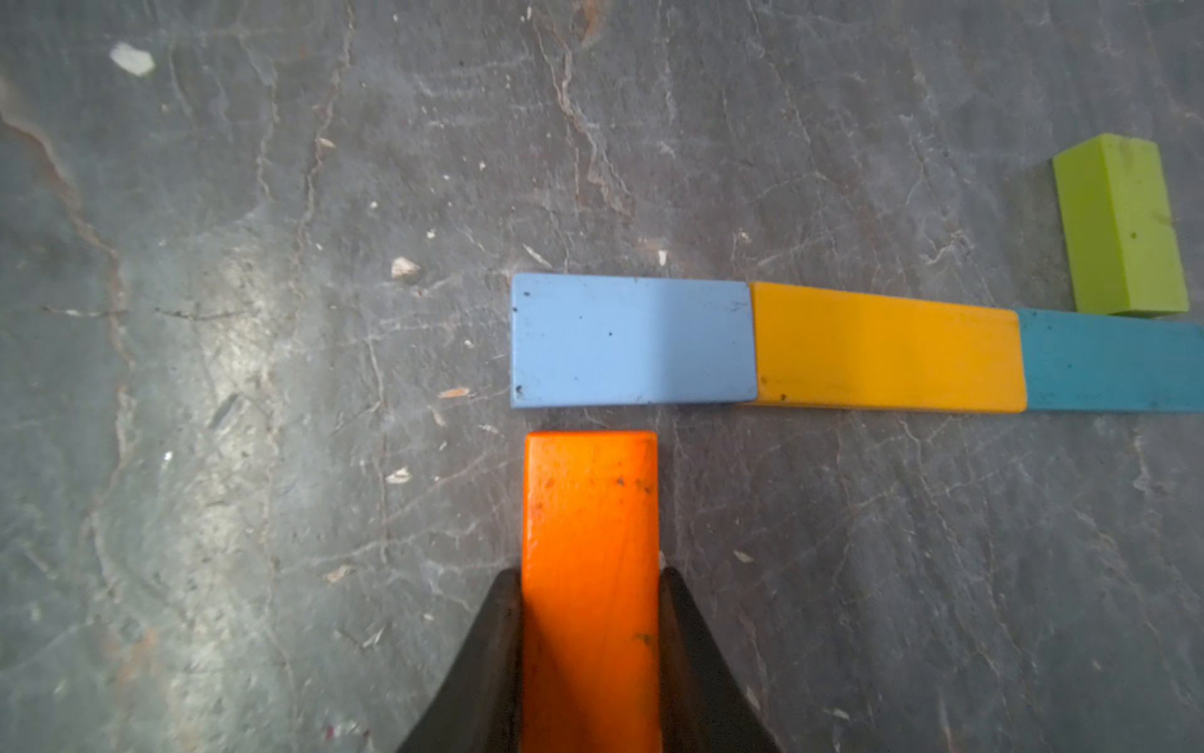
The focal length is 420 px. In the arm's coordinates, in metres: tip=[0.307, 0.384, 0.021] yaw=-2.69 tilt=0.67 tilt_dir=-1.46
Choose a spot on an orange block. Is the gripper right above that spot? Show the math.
Orange block: pixel (591, 509)
Spot straight below the gripper: (594, 605)
Offset right in the picture ≈ -0.003 m
Offset up in the picture ≈ 0.021 m
Picture right, in the arm's axes = (cos(yaw), sin(yaw)) = (cos(-2.69), sin(-2.69)) = (-0.900, -0.436)
Picture up, in the arm's axes = (-sin(yaw), cos(yaw)) = (0.436, -0.900)
Move = offset right × picture right + offset up × picture up = -0.003 × (-0.900, -0.436) + 0.021 × (0.436, -0.900) = (0.012, -0.018) m
Target = tip + move = (0.307, 0.384) + (0.012, -0.018) = (0.319, 0.366) m
Length of the move = √(0.012² + (-0.018)²) = 0.022 m
Lined up (within 0.02 m)? 0.022 ≥ 0.02, so no
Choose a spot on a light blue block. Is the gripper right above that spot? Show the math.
Light blue block: pixel (631, 340)
Spot straight below the gripper: (594, 605)
Offset right in the picture ≈ 0.007 m
Offset up in the picture ≈ 0.056 m
Picture right, in the arm's axes = (cos(yaw), sin(yaw)) = (cos(-2.69), sin(-2.69)) = (-0.900, -0.436)
Picture up, in the arm's axes = (-sin(yaw), cos(yaw)) = (0.436, -0.900)
Move = offset right × picture right + offset up × picture up = 0.007 × (-0.900, -0.436) + 0.056 × (0.436, -0.900) = (0.018, -0.053) m
Target = tip + move = (0.307, 0.384) + (0.018, -0.053) = (0.325, 0.331) m
Length of the move = √(0.018² + (-0.053)²) = 0.056 m
Lined up (within 0.02 m)? 0.056 ≥ 0.02, so no
